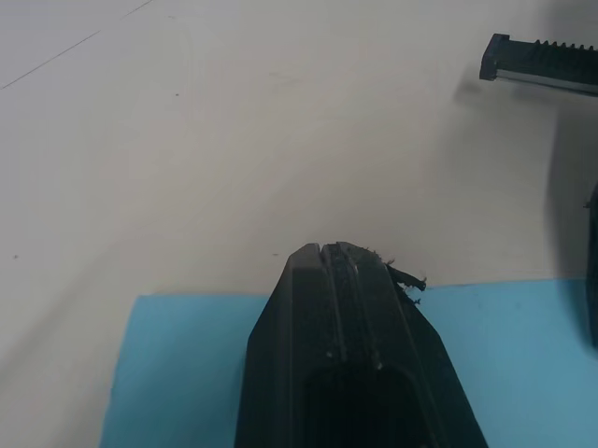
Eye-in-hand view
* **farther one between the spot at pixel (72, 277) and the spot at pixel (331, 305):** the spot at pixel (72, 277)
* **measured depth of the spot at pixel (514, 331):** 9 centimetres
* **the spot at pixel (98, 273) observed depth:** 11 centimetres
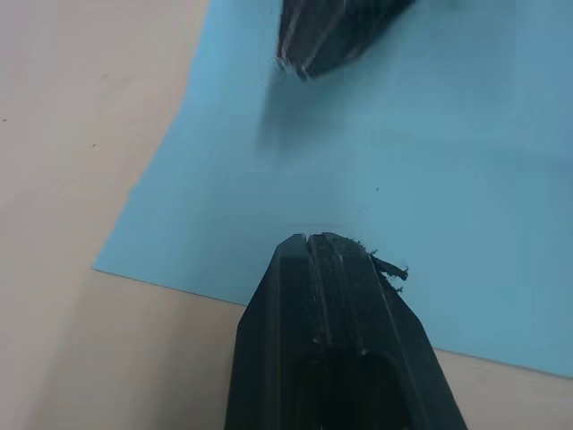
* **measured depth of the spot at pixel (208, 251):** 10 centimetres
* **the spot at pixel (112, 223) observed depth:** 11 centimetres
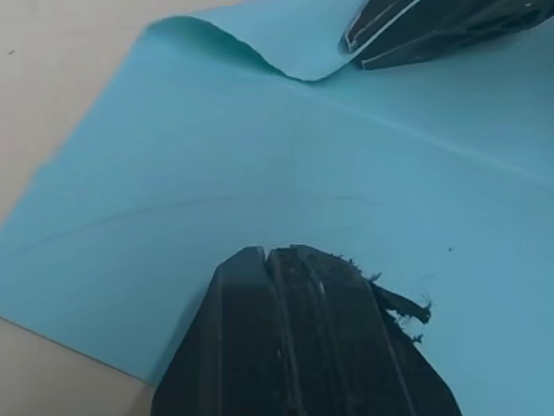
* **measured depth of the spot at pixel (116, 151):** 11 centimetres
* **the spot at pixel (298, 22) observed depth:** 12 centimetres
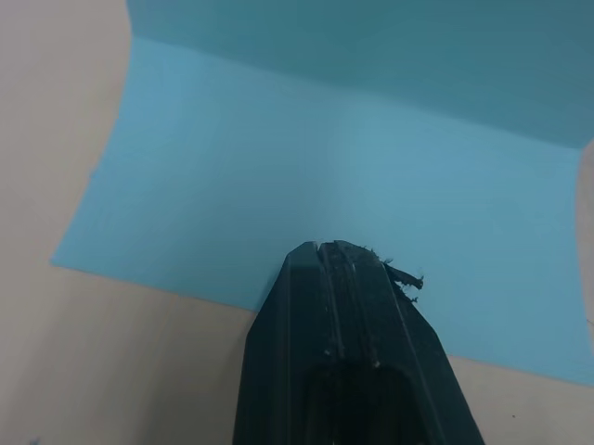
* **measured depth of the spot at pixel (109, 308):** 9 centimetres
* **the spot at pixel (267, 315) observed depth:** 6 centimetres
